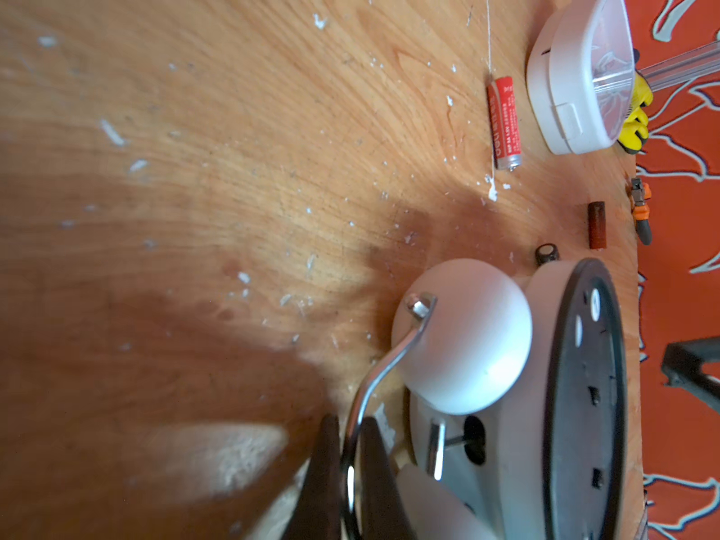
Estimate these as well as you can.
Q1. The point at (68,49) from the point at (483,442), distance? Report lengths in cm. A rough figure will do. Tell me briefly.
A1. About 15cm.

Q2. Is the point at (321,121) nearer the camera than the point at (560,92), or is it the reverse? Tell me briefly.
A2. Pretty sure it's the point at (321,121).

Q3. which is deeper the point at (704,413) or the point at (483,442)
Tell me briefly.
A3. I think the point at (704,413).

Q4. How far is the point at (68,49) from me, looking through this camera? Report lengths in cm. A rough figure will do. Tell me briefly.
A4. It's roughly 6cm from the lens.

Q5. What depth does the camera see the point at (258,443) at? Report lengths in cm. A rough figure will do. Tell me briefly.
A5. Approximately 9cm.

